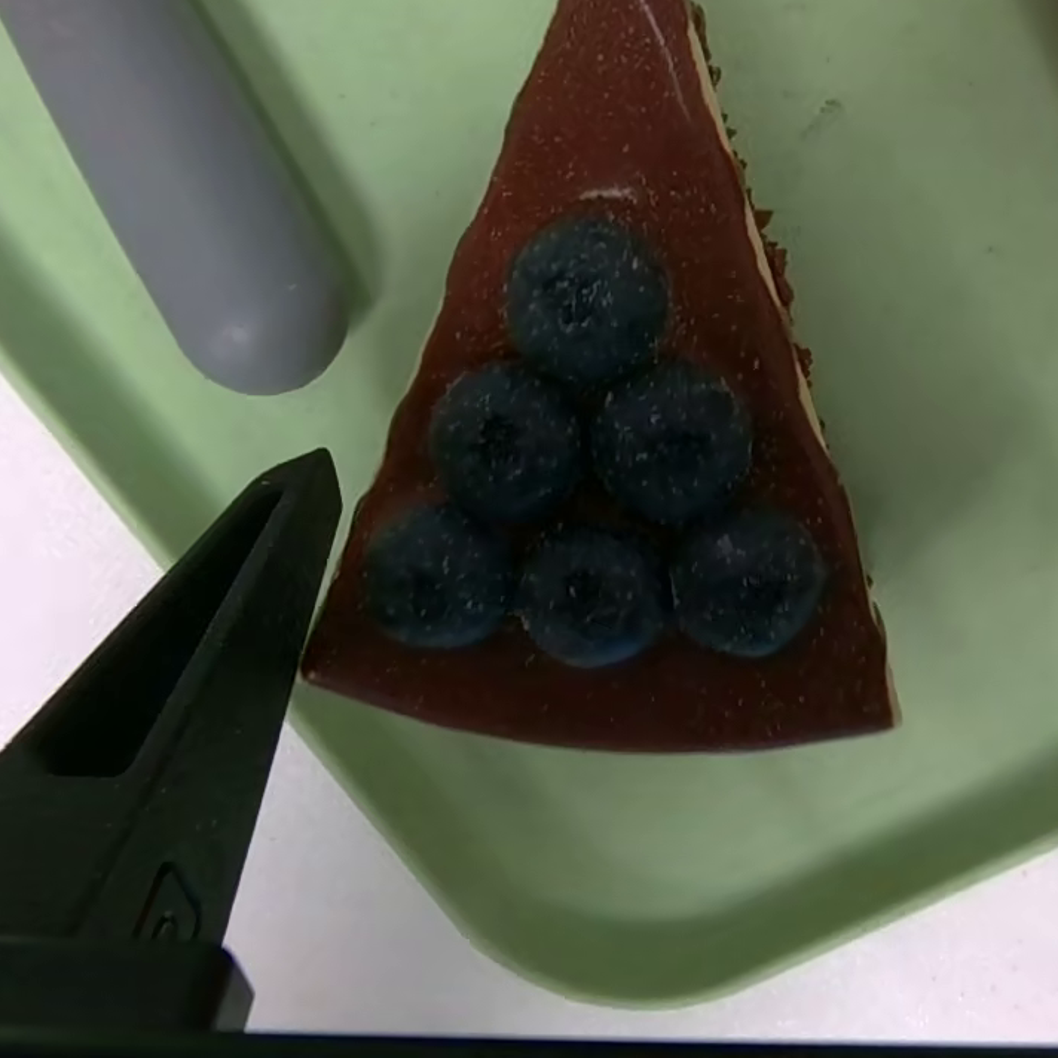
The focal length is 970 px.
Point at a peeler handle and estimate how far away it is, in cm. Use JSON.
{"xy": [182, 183], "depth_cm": 12.3}
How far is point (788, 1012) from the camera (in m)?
0.175
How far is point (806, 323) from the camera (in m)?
0.139
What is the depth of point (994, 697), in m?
0.155
